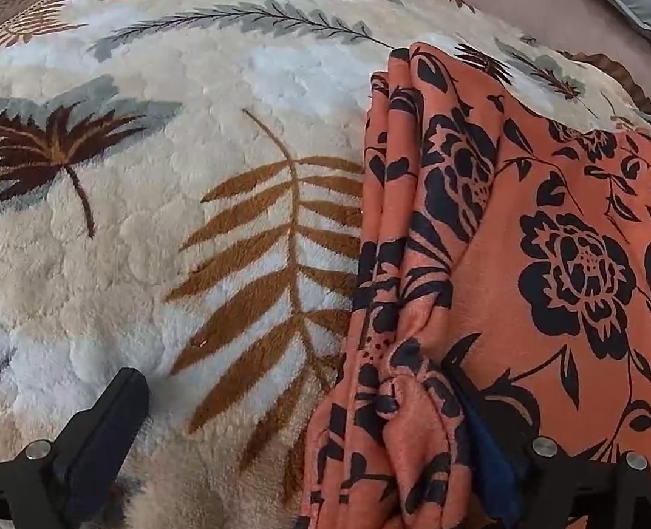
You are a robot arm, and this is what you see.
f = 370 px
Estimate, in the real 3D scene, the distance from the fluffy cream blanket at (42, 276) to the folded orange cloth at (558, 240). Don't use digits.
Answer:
twenty centimetres
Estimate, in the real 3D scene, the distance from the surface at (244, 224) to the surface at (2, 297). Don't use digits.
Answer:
ten centimetres
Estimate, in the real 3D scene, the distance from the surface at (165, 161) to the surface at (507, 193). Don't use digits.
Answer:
fifteen centimetres
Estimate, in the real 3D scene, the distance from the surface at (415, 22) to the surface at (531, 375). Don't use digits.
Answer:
thirty-five centimetres
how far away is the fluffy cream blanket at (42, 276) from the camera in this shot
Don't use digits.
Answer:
eleven centimetres
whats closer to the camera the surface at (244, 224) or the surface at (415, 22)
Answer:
the surface at (244, 224)
